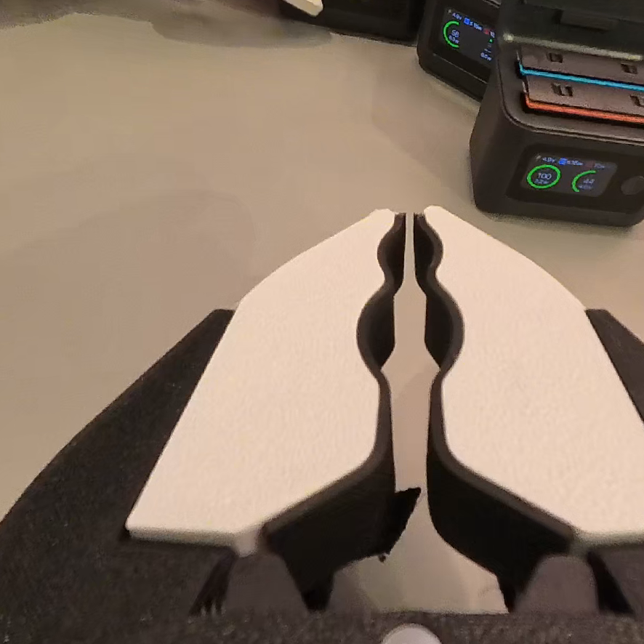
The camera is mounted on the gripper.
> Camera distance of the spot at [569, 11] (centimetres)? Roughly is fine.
~20 cm
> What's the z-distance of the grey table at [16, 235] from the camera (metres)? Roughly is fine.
~0.22 m
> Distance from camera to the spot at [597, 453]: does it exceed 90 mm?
no
